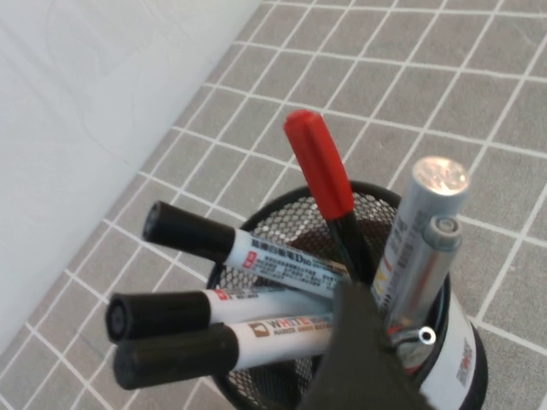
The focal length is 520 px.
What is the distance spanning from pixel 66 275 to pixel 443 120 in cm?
29.6

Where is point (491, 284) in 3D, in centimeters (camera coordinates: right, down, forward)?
(10.6, 3.4, 24.8)

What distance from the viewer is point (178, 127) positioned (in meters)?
0.43

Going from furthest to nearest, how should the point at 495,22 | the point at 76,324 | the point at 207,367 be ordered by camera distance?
the point at 76,324 → the point at 495,22 → the point at 207,367

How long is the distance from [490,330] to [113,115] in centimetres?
30.8

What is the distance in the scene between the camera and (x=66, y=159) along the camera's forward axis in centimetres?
39.0

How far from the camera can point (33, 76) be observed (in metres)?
0.36

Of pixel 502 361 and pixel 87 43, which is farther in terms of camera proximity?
pixel 87 43

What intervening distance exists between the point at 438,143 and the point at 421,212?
0.18 metres

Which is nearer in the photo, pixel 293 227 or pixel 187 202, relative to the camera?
pixel 293 227

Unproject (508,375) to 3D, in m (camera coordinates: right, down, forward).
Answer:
(0.103, 0.070, 0.224)

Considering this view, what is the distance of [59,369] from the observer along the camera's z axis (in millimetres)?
355

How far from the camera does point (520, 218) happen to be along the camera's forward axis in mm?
257

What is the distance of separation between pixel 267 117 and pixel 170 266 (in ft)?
0.43

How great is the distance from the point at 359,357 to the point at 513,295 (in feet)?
0.60

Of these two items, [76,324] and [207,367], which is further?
[76,324]

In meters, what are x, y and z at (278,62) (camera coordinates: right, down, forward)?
(0.008, -0.119, 0.415)

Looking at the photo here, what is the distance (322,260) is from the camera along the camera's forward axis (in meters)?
0.20

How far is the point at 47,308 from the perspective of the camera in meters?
0.40

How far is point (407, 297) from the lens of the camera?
0.488ft

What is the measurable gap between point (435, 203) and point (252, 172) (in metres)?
0.24

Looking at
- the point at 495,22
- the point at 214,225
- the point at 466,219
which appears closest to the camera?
the point at 214,225

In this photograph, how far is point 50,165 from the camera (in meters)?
0.38
